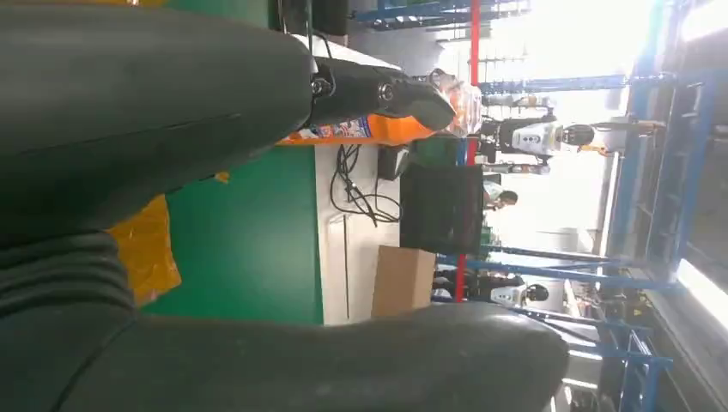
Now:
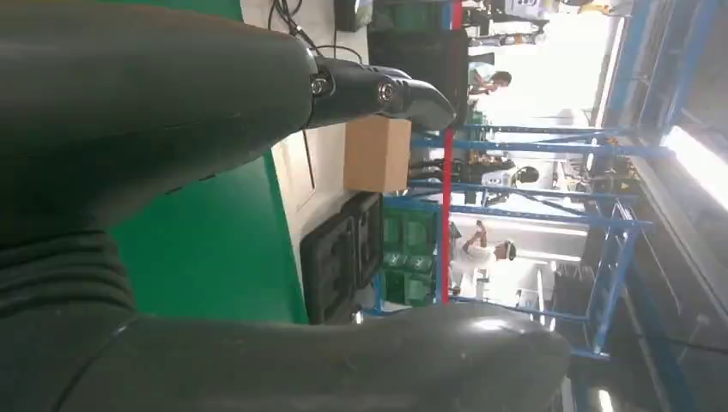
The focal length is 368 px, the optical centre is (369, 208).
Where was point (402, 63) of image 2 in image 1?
[423, 190]
